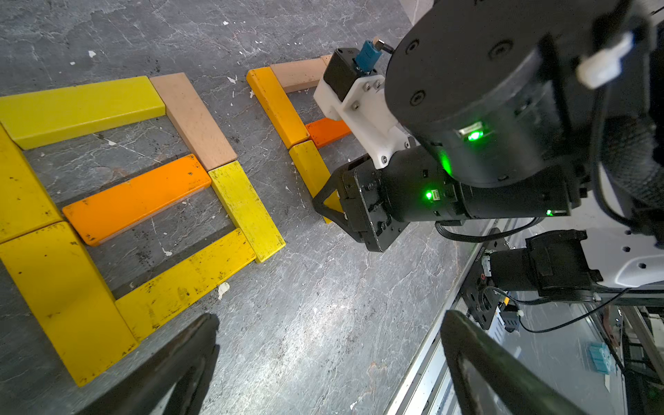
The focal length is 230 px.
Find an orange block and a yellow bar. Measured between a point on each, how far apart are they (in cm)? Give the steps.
Orange block: pixel (109, 212), depth ≈ 16.1 cm
Yellow bar: pixel (148, 307), depth ≈ 15.7 cm
Offset in the image plane ≈ 6.7 cm
Depth offset = 16.1 − 15.7 = 0.4 cm
Straight-line distance = √(offset in the image plane² + depth offset²) = √(6.7² + 0.4²) = 6.7 cm
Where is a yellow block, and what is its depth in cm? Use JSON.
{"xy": [70, 108], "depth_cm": 16.5}
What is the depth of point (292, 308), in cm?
22.1
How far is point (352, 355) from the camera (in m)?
0.239
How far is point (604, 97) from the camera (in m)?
0.077
